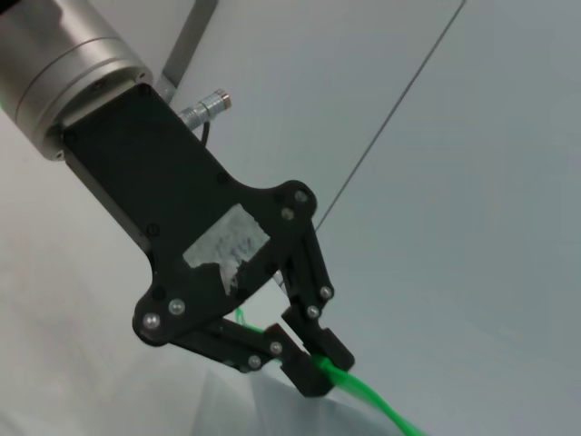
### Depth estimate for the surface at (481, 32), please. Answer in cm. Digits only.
50.6

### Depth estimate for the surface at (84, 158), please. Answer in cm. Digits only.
13.2

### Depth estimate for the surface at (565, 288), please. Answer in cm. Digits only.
44.0

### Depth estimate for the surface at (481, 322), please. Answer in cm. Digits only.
48.9

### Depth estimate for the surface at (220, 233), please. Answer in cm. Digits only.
13.3

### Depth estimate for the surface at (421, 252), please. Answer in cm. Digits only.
53.4

